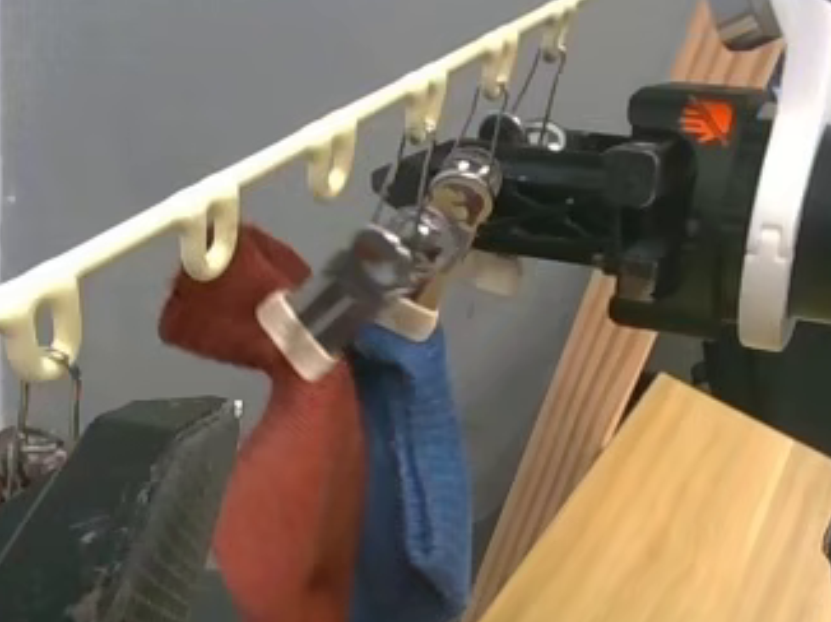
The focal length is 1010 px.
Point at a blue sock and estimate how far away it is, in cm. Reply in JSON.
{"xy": [416, 511], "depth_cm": 25.6}
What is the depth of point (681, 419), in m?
0.57
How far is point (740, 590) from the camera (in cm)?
47.5
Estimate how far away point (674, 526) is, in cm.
50.2
